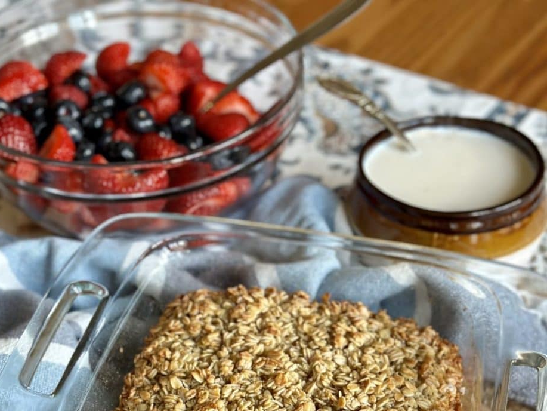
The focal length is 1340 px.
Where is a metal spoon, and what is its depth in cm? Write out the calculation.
Location: (366, 106)
Edge pixels: (318, 78), (415, 149)
Size in pixels = √((415 − 318)² + (149 − 78)²) = 120 px
Actual size ≈ 7.5 cm
Distance = focal length × actual size ÷ size in pixels = 1340 × 7.5 ÷ 120 = 83.8 cm
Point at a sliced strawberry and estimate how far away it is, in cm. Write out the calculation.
Location: (206, 200)
Edge pixels: (166, 209), (237, 192)
Size in pixels = √((237 − 166)² + (209 − 192)²) = 73 px
Actual size ≈ 4.4 cm
Distance = focal length × actual size ÷ size in pixels = 1340 × 4.4 ÷ 73 = 80.8 cm
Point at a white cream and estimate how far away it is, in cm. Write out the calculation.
Location: (449, 170)
Edge pixels: (362, 166), (535, 172)
Size in pixels = √((535 − 362)² + (172 − 166)²) = 173 px
Actual size ≈ 10.5 cm
Distance = focal length × actual size ÷ size in pixels = 1340 × 10.5 ÷ 173 = 81.3 cm
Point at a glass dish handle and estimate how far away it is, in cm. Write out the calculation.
Location: (54, 327)
Edge pixels: (24, 386), (93, 282)
Size in pixels = √((93 − 24)² + (386 − 282)²) = 125 px
Actual size ≈ 6.4 cm
Distance = focal length × actual size ÷ size in pixels = 1340 × 6.4 ÷ 125 = 68.6 cm
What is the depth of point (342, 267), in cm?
75.7
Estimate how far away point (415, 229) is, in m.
0.77
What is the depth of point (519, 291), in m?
0.73
